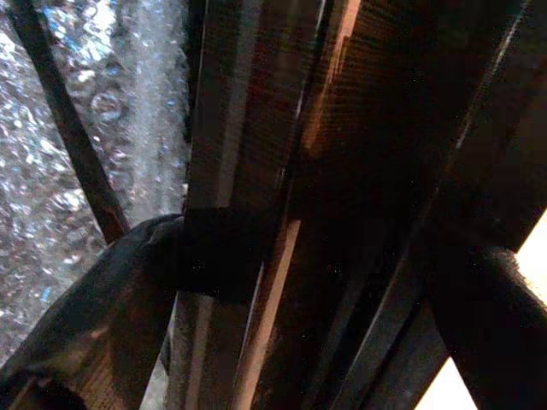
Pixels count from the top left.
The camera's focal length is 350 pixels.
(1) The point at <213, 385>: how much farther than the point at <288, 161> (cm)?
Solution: 3.5 cm
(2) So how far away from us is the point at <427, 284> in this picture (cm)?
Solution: 9.2 cm
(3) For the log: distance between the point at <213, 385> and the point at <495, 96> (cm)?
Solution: 10.5 cm
